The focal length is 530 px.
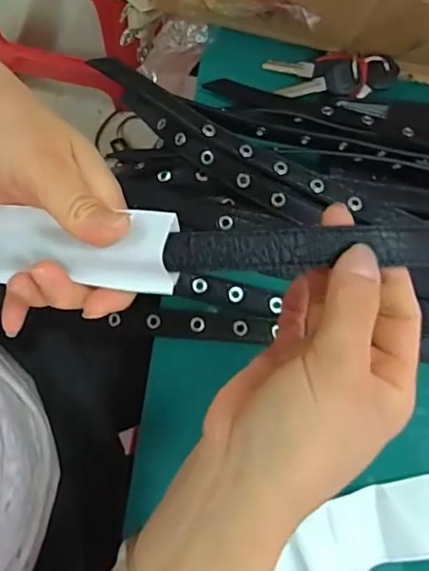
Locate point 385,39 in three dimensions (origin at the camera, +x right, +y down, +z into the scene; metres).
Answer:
(0.133, -0.194, 0.398)

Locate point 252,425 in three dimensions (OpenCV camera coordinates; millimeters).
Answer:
(14, 54, 229)

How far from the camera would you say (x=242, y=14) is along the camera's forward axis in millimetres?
387

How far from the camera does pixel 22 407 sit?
42.6 centimetres

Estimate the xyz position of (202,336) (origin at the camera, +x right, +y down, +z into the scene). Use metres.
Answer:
(-0.010, 0.032, 0.388)

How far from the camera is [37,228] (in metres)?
0.269

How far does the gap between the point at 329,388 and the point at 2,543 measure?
286mm

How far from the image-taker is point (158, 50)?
43.4 cm

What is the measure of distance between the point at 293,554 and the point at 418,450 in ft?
0.363

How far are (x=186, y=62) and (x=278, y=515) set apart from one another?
0.344 meters

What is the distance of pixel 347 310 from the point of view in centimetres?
22.9

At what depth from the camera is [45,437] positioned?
43.6cm

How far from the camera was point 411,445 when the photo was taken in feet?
1.324

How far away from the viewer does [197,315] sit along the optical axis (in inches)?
15.47

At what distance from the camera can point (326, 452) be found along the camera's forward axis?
0.219 m
